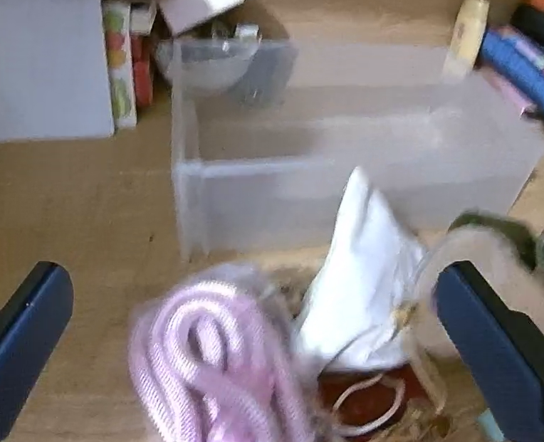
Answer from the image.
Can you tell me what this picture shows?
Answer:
A gripper's two dark fingers reach over a wooden surface holding a translucent plastic bin, a rolled-up pink fluffy item, a white pouch-like object and some other clutter.
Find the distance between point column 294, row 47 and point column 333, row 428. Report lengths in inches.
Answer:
11in.
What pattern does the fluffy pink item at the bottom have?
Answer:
Striped
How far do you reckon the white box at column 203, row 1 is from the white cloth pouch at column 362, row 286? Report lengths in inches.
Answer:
11in.
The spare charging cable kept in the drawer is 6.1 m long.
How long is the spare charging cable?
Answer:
6.1 m
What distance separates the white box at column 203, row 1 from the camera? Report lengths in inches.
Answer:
13in.
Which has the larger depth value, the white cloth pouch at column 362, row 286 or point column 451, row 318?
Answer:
The white cloth pouch at column 362, row 286.
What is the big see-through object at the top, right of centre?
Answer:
A clear plastic bin
